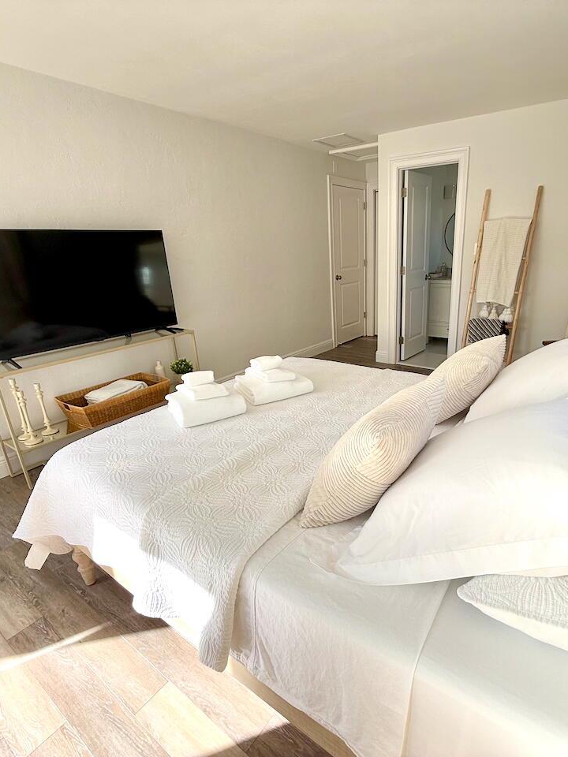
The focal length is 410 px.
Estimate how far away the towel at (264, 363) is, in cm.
221.5
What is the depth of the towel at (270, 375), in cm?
218.8
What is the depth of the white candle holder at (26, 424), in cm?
249.3
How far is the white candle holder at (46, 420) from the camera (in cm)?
261.9
